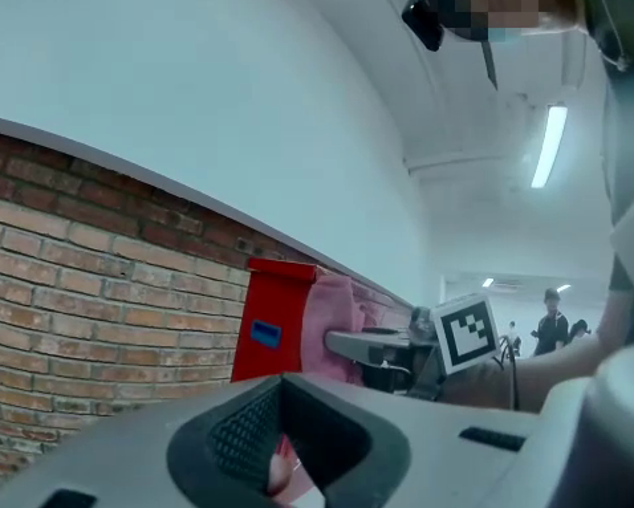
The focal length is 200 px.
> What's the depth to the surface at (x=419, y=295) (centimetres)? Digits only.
257.5
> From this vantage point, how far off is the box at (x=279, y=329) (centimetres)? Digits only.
31.4
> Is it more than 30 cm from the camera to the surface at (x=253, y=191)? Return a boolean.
true
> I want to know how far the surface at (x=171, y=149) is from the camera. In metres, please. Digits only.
0.368
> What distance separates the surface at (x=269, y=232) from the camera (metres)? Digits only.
0.666
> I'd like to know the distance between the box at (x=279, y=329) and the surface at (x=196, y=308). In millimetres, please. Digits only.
381
